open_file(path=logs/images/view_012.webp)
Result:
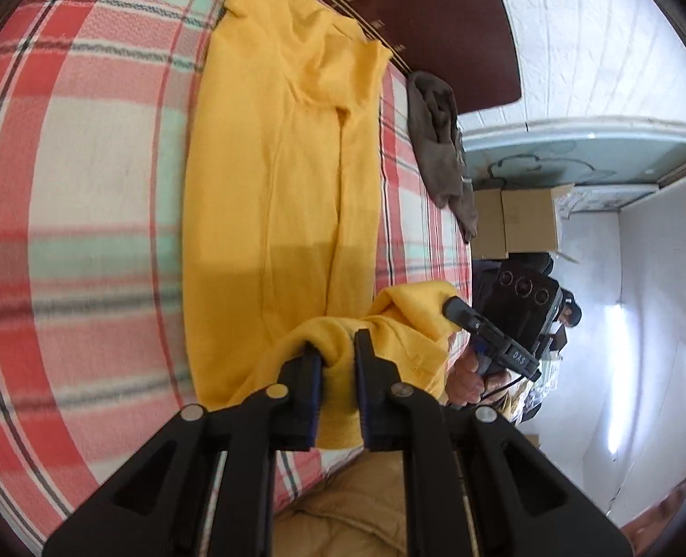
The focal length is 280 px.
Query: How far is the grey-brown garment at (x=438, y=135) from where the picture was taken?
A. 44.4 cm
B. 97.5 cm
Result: A.
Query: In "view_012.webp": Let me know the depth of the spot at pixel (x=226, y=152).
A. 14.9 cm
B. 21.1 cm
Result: A.
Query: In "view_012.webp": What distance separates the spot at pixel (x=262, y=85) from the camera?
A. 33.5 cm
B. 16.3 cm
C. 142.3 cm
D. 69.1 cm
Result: B.
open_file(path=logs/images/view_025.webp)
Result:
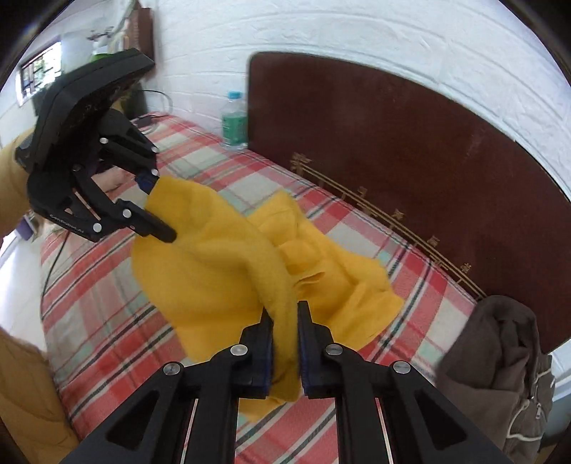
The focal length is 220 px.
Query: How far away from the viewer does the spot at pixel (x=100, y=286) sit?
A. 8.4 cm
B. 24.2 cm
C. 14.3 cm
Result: B.
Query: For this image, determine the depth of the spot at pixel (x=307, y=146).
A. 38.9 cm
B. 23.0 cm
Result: A.
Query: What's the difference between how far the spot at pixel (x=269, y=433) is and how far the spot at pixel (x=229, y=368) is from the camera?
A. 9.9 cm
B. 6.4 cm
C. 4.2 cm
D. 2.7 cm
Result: A.
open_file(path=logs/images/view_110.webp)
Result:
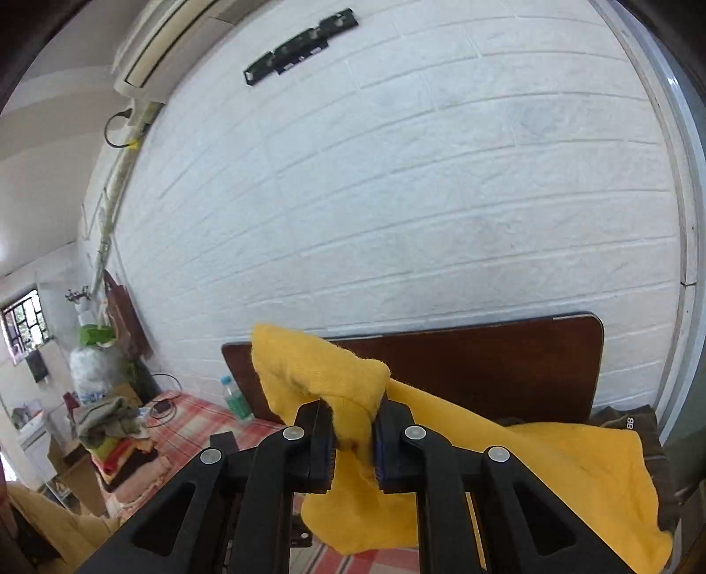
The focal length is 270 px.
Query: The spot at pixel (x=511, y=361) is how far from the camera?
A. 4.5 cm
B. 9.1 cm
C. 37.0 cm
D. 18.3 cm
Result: C.
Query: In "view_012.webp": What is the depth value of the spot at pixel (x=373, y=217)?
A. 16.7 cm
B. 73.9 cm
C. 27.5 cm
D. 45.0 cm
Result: C.
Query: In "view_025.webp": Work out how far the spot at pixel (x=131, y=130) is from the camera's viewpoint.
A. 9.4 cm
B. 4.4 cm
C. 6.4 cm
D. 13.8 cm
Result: D.
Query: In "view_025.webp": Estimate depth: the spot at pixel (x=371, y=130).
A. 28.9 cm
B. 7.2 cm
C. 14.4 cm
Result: A.
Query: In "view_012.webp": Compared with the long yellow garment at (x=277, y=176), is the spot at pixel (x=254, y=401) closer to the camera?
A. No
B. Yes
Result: B.
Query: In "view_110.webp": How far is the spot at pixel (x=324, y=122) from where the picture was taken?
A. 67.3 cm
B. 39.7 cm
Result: B.
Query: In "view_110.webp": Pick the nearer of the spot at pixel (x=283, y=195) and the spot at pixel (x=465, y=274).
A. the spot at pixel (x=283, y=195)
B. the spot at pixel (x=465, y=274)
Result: B.
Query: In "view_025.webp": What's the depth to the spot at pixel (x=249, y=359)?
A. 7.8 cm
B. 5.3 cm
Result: A.
